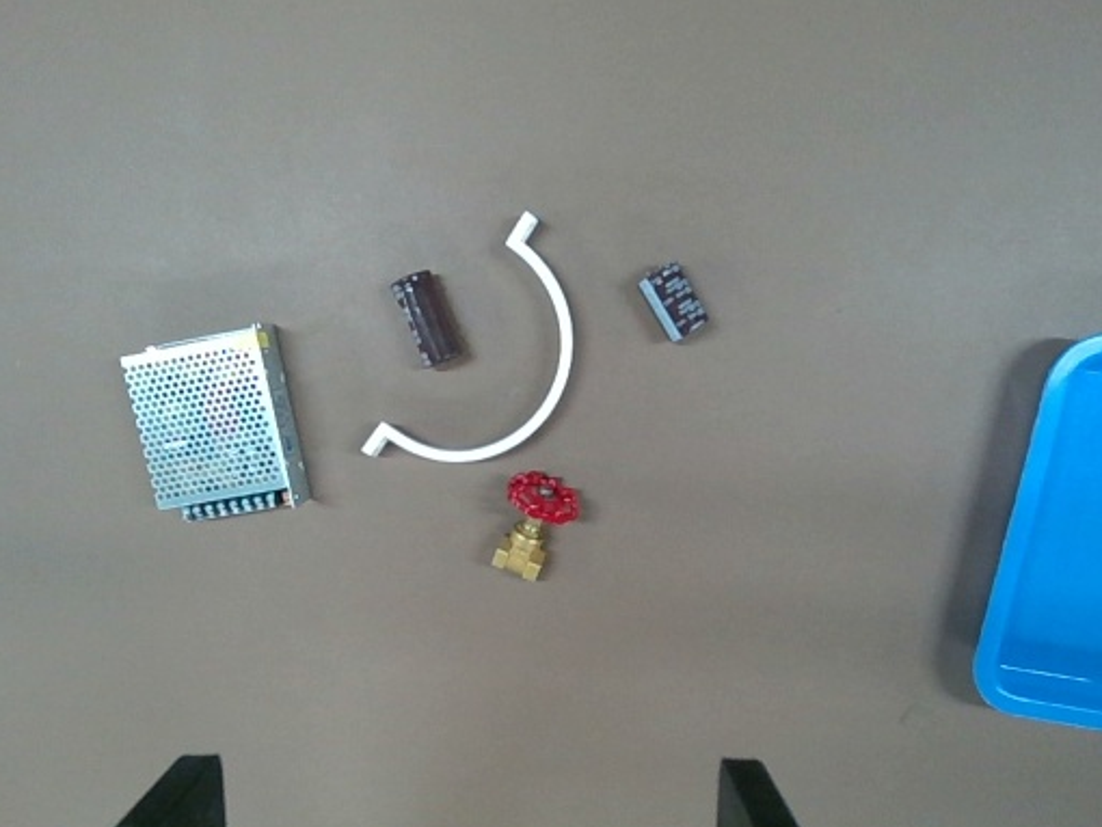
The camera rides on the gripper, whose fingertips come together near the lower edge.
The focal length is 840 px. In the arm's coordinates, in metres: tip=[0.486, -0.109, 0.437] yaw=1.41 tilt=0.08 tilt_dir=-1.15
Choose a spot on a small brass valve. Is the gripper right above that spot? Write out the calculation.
Small brass valve: at (532, 523)
Spot straight below the gripper: (548, 499)
Error right in the image: about -0.012 m
Error up in the image: about -0.019 m
Image right, in the arm's axes = (cos(yaw), sin(yaw)) = (cos(1.41), sin(1.41)) = (0.160, 0.987)
Image up, in the arm's axes = (-sin(yaw), cos(yaw)) = (-0.987, 0.160)
Move = error right * image right + error up * image up = -0.012 * (0.160, 0.987) + (-0.019) * (-0.987, 0.160) = (0.017, -0.015) m
New position = tip + move = (0.486, -0.109) + (0.017, -0.015) = (0.503, -0.124) m
Distance to move = sqrt(0.017^2 + (-0.015)^2) = 0.023 m
Lined up (within 0.02 m)? 0.023 >= 0.02, so no
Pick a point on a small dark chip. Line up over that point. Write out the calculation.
Small dark chip: at (673, 299)
Spot straight below the gripper: (548, 499)
Error right in the image: about 0.084 m
Error up in the image: about 0.132 m
Image right, in the arm's axes = (cos(yaw), sin(yaw)) = (cos(1.41), sin(1.41)) = (0.160, 0.987)
Image up, in the arm's axes = (-sin(yaw), cos(yaw)) = (-0.987, 0.160)
Move = error right * image right + error up * image up = 0.084 * (0.160, 0.987) + 0.132 * (-0.987, 0.160) = (-0.117, 0.104) m
New position = tip + move = (0.486, -0.109) + (-0.117, 0.104) = (0.369, -0.005) m
Distance to move = sqrt((-0.117)^2 + 0.104^2) = 0.157 m
Lined up before moving (within 0.02 m)? 0.157 >= 0.02, so no
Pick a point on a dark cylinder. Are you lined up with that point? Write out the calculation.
Dark cylinder: at (426, 318)
Spot straight below the gripper: (548, 499)
Error right in the image: about -0.080 m
Error up in the image: about 0.125 m
Image right, in the arm's axes = (cos(yaw), sin(yaw)) = (cos(1.41), sin(1.41)) = (0.160, 0.987)
Image up, in the arm's axes = (-sin(yaw), cos(yaw)) = (-0.987, 0.160)
Move = error right * image right + error up * image up = -0.080 * (0.160, 0.987) + 0.125 * (-0.987, 0.160) = (-0.136, -0.059) m
New position = tip + move = (0.486, -0.109) + (-0.136, -0.059) = (0.350, -0.168) m
Distance to move = sqrt((-0.136)^2 + (-0.059)^2) = 0.148 m
Lined up (within 0.02 m)? 0.148 >= 0.02, so no
